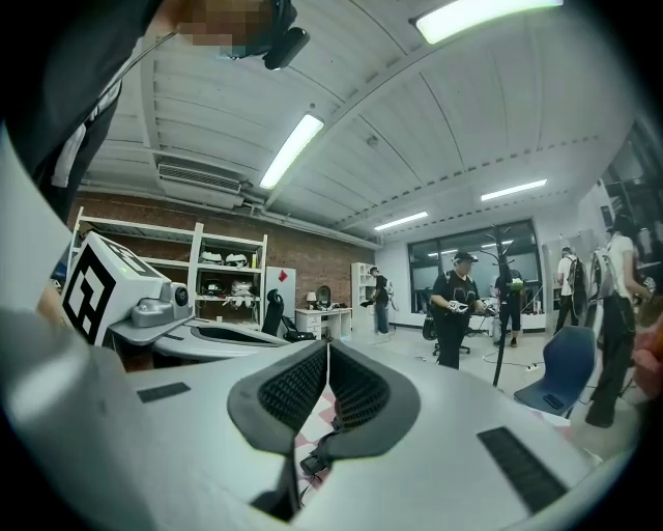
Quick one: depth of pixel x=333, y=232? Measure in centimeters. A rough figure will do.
370 centimeters

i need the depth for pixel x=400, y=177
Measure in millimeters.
2262 millimeters

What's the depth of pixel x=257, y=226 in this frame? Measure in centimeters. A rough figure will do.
302 centimeters

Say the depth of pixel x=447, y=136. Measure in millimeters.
1333 millimeters

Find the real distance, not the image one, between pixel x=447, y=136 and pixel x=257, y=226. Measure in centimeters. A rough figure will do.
348 centimeters

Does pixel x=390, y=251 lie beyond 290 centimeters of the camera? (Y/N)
Y

